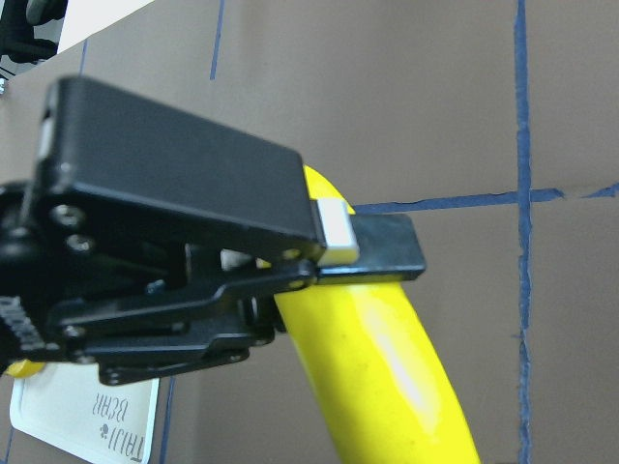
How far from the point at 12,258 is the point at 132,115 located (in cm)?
4.4

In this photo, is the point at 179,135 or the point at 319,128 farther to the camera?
the point at 319,128

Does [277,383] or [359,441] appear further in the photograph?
[277,383]

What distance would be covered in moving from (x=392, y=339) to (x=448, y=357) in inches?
10.07

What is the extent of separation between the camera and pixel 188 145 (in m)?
0.105

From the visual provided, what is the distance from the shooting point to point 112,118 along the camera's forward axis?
0.313 ft

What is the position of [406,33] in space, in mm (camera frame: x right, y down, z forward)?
(97, -200, 453)

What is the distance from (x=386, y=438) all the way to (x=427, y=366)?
0.025m

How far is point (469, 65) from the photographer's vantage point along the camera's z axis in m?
0.408

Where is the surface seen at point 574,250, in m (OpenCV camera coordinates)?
(0.196, 0.015, 0.331)

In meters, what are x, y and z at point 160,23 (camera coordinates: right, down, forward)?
(-0.249, -0.342, 0.738)

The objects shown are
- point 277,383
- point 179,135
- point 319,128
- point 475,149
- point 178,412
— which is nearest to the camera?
point 179,135

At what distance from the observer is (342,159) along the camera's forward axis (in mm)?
470

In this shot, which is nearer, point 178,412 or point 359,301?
point 359,301

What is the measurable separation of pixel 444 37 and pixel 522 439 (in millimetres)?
354

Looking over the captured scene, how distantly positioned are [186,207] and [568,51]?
38.0cm

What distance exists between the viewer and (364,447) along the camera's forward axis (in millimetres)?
137

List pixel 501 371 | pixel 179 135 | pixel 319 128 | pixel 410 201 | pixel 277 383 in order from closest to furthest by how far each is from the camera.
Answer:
pixel 179 135
pixel 501 371
pixel 410 201
pixel 277 383
pixel 319 128

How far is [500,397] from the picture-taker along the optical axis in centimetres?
34.0

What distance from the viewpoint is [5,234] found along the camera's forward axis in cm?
10.4

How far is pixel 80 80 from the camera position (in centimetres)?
9.7

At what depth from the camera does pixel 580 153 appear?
0.341 meters
